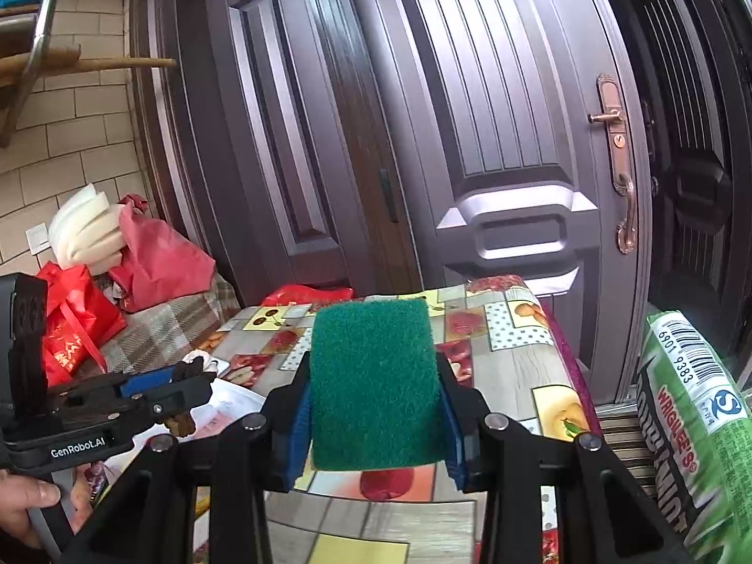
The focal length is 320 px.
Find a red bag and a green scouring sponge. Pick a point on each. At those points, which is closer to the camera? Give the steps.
Red bag: at (161, 268), depth ≈ 76.8 cm
Green scouring sponge: at (376, 415), depth ≈ 8.8 cm
Depths: 8.8 < 76.8
Closer to the camera: green scouring sponge
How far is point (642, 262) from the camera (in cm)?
78.1
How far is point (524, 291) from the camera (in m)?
0.66
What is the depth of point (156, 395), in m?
0.14
